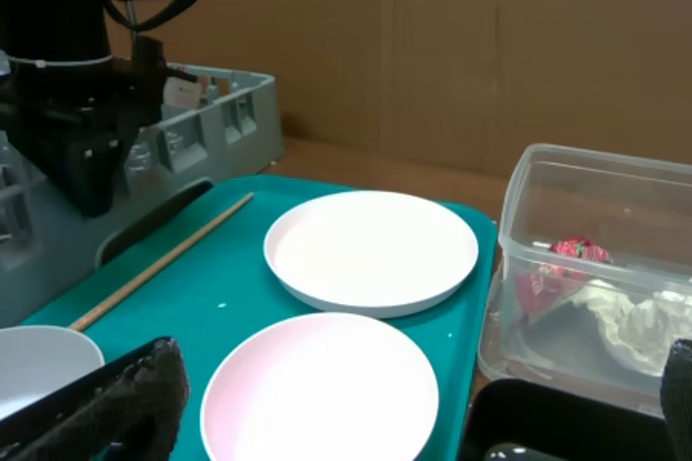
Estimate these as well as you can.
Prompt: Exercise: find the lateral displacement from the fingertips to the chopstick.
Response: 233 millimetres left

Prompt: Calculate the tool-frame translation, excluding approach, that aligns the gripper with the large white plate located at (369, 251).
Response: 49 millimetres left, then 173 millimetres down

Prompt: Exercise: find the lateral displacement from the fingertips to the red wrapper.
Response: 73 millimetres right

